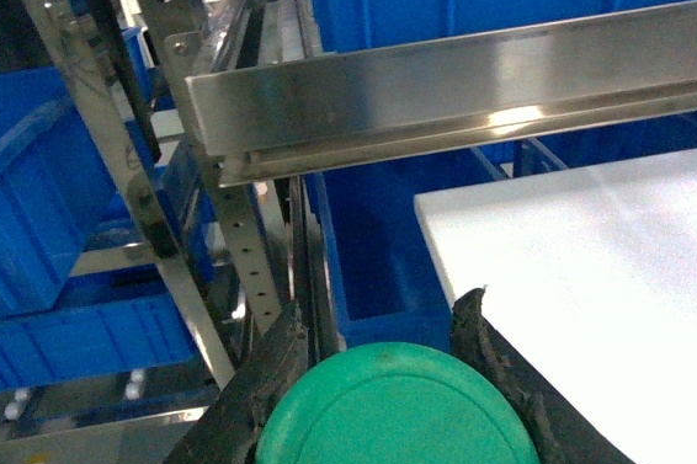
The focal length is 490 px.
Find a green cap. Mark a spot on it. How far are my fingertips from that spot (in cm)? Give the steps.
Where the fingertips would meet: at (374, 314), depth ≈ 10.1 cm
Green cap: at (390, 415), depth ≈ 6.8 cm
Forward = object depth - fingertip depth = 6.8 - 10.1 = -3.3 cm
Right of the fingertips ≈ 0.0 cm
Down from the fingertips ≈ 0.7 cm
Straight-line distance = √(forward² + right² + down²) = √((-3.3)² + 0.0² + 0.7²) = 3.4 cm
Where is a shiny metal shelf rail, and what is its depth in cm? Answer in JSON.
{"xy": [666, 62], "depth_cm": 37.9}
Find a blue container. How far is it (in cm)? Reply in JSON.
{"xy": [24, 188], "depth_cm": 47.2}
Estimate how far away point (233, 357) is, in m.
0.78
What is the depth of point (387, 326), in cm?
68.5
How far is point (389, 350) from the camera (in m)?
0.07
